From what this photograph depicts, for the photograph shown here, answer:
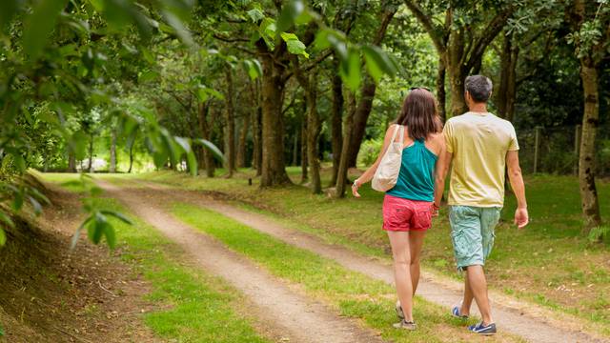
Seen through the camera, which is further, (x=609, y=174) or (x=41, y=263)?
(x=609, y=174)

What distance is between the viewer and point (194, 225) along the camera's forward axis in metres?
16.6

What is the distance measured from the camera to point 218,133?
1937 inches

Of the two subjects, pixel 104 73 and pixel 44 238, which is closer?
pixel 104 73

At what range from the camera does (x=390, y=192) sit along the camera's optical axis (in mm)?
6184

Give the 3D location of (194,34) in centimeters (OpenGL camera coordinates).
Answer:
(-86, 107, -513)

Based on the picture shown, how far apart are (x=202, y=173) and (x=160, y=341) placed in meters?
35.5

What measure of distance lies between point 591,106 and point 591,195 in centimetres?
161

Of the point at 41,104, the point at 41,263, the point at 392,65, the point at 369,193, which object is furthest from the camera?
the point at 369,193

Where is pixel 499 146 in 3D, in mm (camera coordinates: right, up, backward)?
(1814, 235, -6086)

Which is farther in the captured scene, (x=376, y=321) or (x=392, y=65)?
(x=376, y=321)

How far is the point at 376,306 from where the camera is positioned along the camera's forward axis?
7430mm

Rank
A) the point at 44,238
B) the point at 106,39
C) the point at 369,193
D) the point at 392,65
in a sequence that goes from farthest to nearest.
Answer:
the point at 369,193 > the point at 44,238 > the point at 106,39 > the point at 392,65

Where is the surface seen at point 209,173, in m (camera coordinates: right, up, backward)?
(-5.36, -0.13, -36.59)

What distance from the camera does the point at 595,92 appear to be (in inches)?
448

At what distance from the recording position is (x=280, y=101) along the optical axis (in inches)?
1104

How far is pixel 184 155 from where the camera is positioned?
2.25m

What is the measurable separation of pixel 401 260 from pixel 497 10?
284 inches

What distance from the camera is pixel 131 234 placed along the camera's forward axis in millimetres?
14539

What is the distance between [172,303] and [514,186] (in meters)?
4.40

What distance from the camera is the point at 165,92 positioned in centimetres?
3966

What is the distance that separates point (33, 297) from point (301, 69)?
1632 centimetres

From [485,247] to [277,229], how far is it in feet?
34.4
